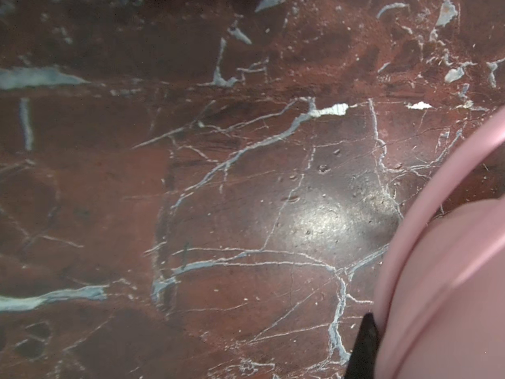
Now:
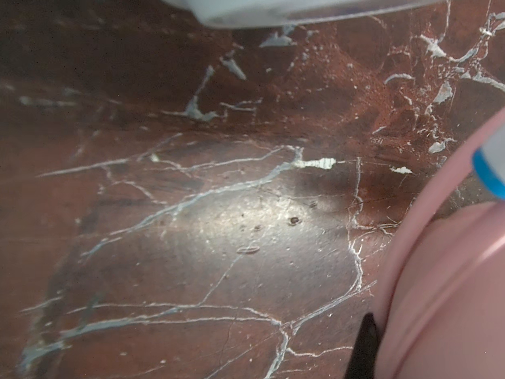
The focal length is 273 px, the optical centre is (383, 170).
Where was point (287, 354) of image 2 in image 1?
[348, 300]
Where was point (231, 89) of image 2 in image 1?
[242, 55]
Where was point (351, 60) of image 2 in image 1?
[338, 2]
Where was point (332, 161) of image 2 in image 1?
[345, 106]
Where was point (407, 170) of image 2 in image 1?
[426, 105]
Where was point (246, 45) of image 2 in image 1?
[245, 13]
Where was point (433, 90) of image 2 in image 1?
[433, 13]
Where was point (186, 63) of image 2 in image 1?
[204, 40]
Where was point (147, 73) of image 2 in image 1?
[180, 55]
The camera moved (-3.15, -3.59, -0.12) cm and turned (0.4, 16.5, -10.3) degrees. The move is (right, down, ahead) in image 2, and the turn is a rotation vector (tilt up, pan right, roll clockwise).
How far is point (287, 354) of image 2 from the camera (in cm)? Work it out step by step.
Match in image 1: (348, 300)
Lens distortion: small, but non-square pixels can throw off triangulation
Estimated depth ≈ 18.1 cm
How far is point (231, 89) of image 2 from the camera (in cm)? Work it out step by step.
Match in image 1: (242, 55)
Lens distortion: small, but non-square pixels can throw off triangulation
Estimated depth ≈ 11.1 cm
